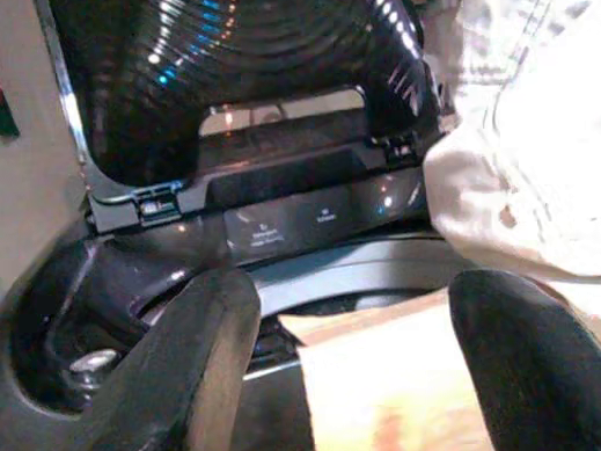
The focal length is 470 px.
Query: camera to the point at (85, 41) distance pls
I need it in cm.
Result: Around 49.3 centimetres.
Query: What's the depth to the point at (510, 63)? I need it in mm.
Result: I'd estimate 259 millimetres.
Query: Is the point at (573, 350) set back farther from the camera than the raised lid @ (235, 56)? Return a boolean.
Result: false
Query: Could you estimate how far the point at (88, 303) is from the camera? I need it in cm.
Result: Roughly 41.7 centimetres.
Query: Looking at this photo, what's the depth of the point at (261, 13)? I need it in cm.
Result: It's about 52.0 centimetres away.
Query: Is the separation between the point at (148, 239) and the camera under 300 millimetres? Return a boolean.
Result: false
